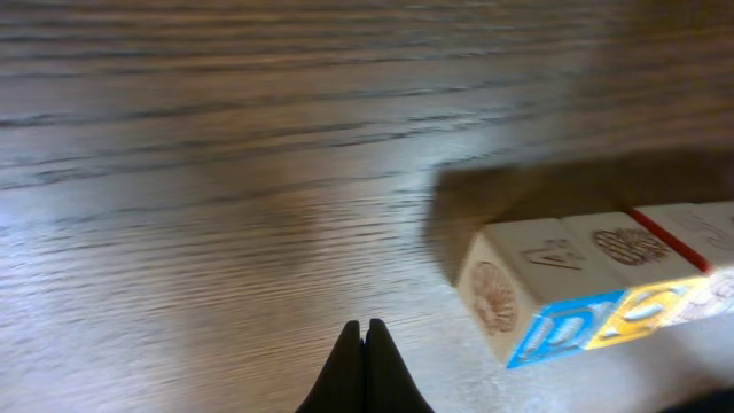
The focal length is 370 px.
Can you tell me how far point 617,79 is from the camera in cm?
9.4

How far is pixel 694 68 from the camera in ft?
0.325

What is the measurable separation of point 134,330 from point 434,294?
0.090 meters

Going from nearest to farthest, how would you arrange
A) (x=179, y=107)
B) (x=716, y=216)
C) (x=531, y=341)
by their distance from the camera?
1. (x=179, y=107)
2. (x=531, y=341)
3. (x=716, y=216)

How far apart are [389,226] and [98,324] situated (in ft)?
0.257

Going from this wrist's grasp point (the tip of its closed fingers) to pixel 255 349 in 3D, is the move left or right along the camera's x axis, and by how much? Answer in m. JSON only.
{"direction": "left", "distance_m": 0.035}

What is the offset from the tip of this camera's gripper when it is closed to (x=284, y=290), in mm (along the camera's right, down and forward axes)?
(-22, -10, 10)

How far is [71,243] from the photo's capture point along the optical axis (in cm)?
7.8

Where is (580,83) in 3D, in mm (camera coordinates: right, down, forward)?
(52, -31, 91)

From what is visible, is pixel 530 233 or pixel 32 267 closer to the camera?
pixel 32 267

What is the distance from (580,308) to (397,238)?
0.051 metres

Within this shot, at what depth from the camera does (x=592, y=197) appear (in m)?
0.121

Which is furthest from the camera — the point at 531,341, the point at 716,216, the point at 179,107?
the point at 716,216

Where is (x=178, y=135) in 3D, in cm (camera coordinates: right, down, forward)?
(-3.6, -1.4, 7.1)

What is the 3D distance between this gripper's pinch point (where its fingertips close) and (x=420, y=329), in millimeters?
51

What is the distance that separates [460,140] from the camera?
0.298 ft

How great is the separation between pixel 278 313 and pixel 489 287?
63 millimetres

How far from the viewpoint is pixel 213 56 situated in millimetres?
64

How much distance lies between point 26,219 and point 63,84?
0.030m

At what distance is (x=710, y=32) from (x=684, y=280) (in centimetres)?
6.5

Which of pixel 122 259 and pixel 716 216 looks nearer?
pixel 122 259

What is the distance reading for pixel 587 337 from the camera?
0.349ft

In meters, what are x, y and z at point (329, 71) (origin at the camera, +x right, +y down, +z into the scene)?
(-0.007, -0.026, 0.072)

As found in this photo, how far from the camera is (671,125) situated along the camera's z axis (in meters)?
0.110

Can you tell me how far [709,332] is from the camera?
251 mm

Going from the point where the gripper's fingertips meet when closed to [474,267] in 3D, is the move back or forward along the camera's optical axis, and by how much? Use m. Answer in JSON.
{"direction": "forward", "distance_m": 0.020}

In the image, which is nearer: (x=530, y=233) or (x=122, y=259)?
(x=122, y=259)
